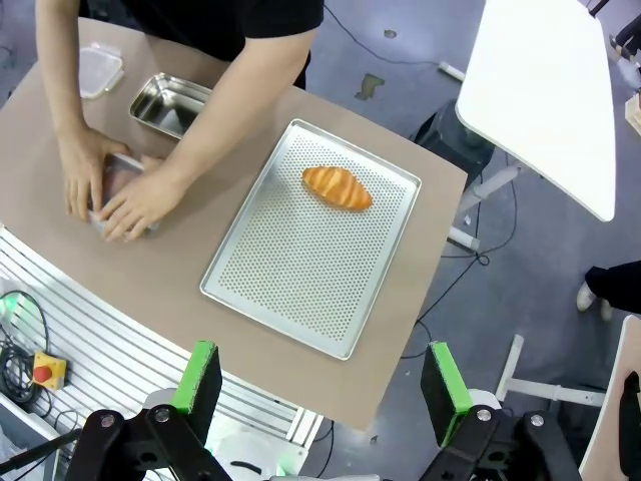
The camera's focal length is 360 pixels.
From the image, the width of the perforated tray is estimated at 0.308 m.
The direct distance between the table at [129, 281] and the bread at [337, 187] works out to 0.440 m.
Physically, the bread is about 0.128 m in length.
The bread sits 0.677 m from the camera.
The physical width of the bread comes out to 0.075 m.
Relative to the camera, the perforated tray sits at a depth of 0.679 m.
